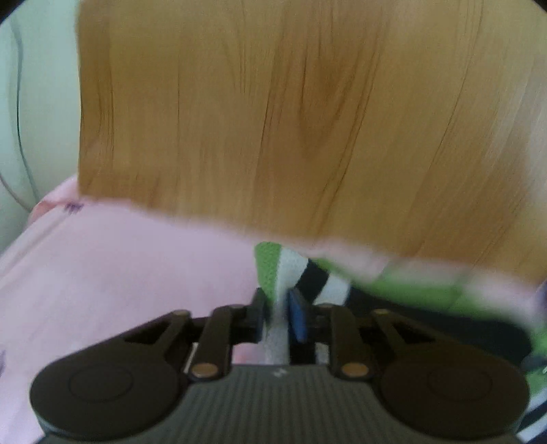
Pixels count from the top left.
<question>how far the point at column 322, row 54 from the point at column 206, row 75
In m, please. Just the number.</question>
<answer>0.100</answer>
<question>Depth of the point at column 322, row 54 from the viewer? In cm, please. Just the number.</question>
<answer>16.7</answer>
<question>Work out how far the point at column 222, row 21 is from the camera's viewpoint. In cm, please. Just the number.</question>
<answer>15.4</answer>
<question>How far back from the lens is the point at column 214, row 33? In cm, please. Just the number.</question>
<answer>16.1</answer>
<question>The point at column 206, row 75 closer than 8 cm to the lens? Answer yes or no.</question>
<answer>no</answer>
